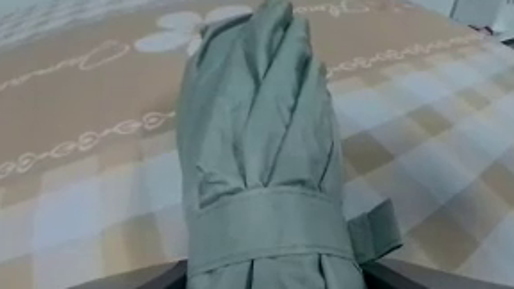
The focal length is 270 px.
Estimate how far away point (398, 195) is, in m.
0.148
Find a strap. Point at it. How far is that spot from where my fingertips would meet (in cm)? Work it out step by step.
Where the fingertips would meet: at (295, 246), depth ≈ 11.0 cm
Strap: at (254, 225), depth ≈ 8.8 cm
Forward = object depth − fingertip depth = 8.8 − 11.0 = -2.2 cm
Right of the fingertips ≈ -1.6 cm
Down from the fingertips ≈ -1.8 cm
Total distance = √(forward² + right² + down²) = √((-2.2)² + (-1.6)² + (-1.8)²) = 3.3 cm
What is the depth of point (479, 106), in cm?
21.6
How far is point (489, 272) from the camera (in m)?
0.108
